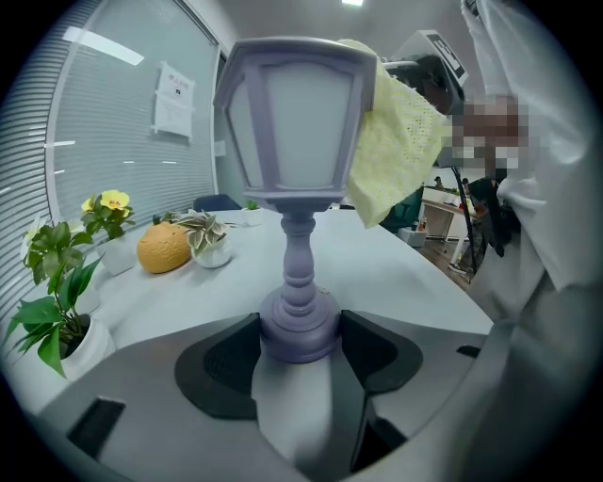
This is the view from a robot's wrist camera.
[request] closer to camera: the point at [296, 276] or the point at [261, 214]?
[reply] the point at [296, 276]
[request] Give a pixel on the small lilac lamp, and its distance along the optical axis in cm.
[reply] [300, 188], 5 centimetres
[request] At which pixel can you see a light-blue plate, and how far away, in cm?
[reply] not found
